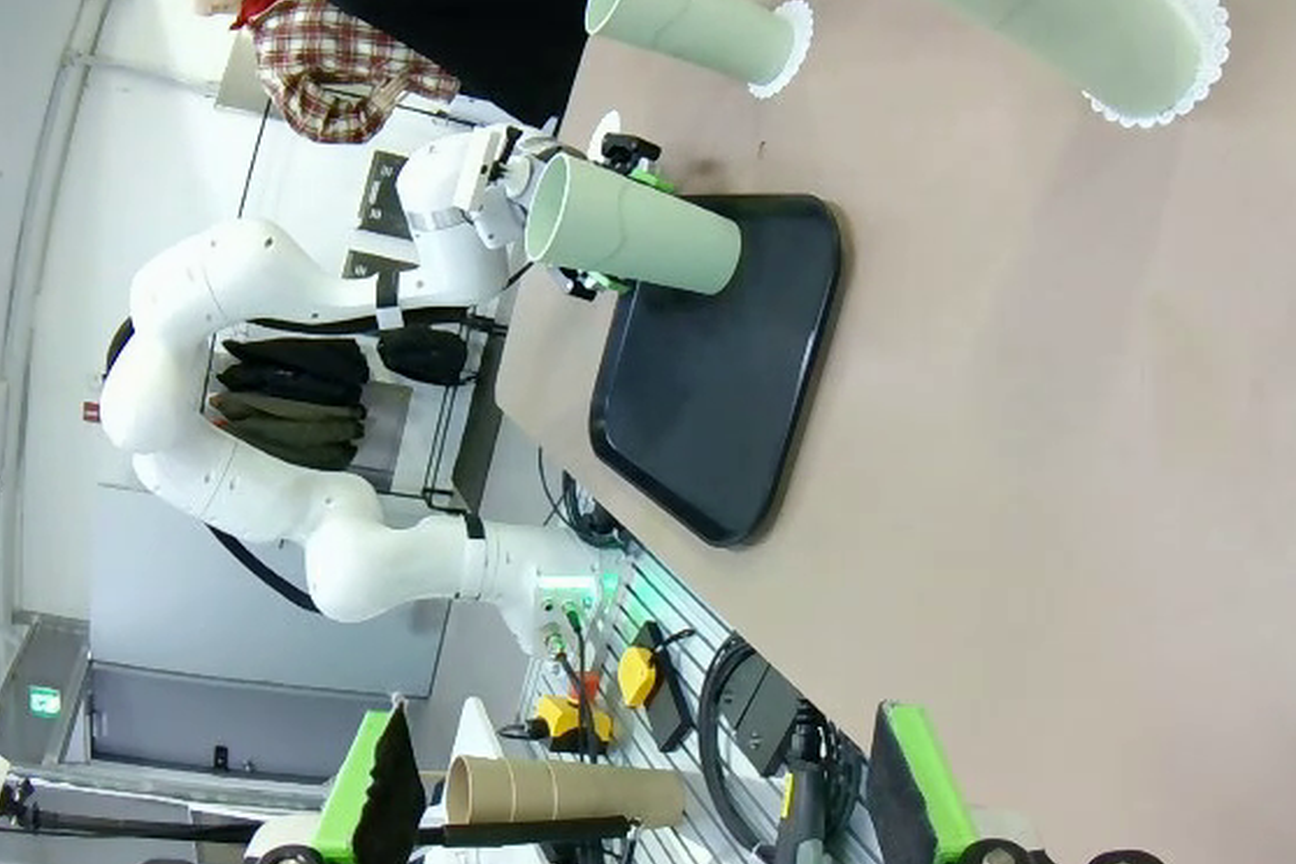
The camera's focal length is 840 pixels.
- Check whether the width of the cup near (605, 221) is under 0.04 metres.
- No.
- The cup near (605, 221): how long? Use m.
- 0.171 metres.
